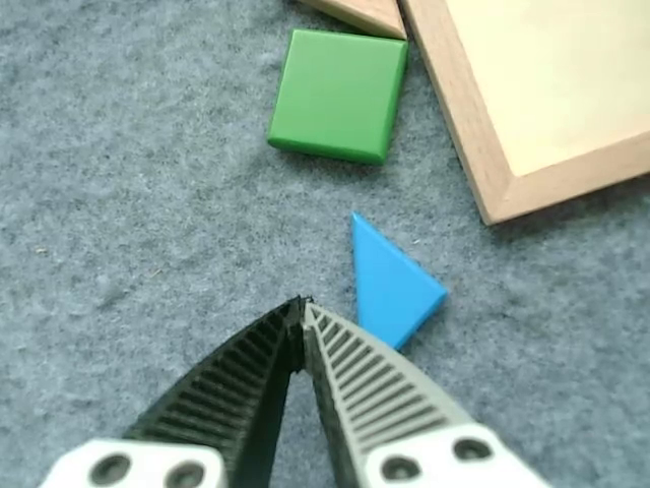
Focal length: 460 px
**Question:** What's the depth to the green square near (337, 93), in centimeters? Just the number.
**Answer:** 13.2

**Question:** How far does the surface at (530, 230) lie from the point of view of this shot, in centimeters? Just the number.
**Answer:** 13.0

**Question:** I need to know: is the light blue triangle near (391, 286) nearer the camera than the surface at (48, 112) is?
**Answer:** yes

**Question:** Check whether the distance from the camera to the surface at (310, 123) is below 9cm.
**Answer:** no

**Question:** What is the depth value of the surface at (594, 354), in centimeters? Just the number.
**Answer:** 12.5

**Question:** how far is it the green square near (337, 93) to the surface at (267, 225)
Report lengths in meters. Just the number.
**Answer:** 0.045

